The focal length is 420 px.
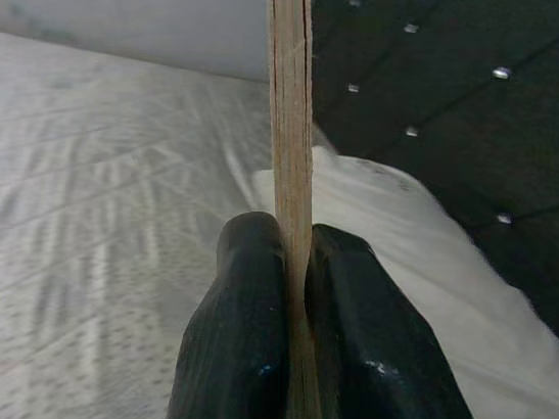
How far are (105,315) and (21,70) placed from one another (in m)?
0.762

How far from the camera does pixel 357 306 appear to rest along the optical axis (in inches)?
2.61

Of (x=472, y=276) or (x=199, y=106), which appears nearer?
(x=472, y=276)

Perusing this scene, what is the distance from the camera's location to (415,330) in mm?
65

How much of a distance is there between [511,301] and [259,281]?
547 millimetres

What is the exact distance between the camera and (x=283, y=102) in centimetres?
9.3

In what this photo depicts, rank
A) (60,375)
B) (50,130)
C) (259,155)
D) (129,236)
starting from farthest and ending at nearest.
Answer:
(259,155) > (50,130) > (129,236) > (60,375)

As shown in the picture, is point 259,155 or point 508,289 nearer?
point 508,289

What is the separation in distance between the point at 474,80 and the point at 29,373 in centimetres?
80.1

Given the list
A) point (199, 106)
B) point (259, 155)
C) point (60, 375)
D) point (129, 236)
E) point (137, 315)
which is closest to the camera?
point (60, 375)

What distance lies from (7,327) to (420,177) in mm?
743

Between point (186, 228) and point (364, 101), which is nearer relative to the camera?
point (186, 228)

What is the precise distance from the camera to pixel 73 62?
1083mm

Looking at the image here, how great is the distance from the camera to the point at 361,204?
0.618 m

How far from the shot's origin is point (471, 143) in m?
0.751

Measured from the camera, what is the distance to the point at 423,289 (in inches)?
19.32

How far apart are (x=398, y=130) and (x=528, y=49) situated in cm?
29.6

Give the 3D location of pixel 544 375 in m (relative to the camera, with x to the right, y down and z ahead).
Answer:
(0.275, 0.173, 0.439)

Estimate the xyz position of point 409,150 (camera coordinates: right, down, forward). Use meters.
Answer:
(0.274, -0.124, 0.886)

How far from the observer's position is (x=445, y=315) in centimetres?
46.8

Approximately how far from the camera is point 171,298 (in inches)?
22.04

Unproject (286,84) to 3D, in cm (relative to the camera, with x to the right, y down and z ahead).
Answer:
(0.2, -2.8, 9.2)

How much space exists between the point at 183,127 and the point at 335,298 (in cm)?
96.1
